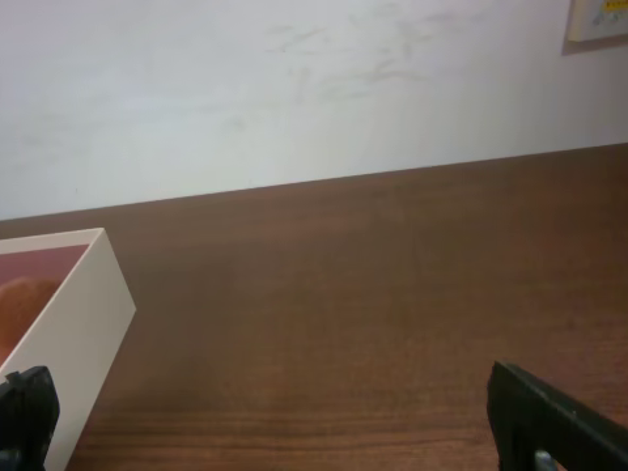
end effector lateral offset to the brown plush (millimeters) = 180 to the left
